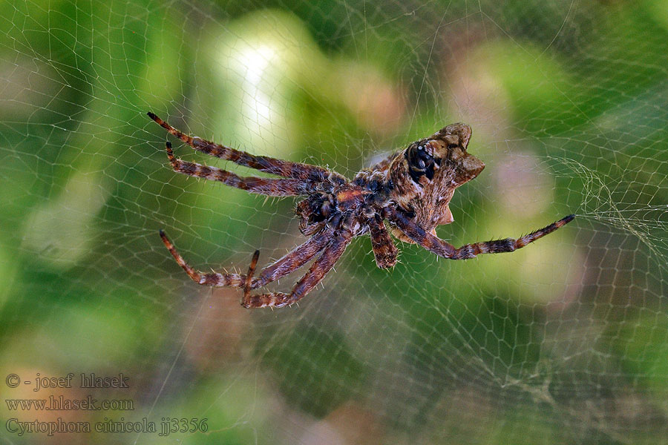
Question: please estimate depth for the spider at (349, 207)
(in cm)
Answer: 4 cm

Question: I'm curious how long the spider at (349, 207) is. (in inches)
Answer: 1 in

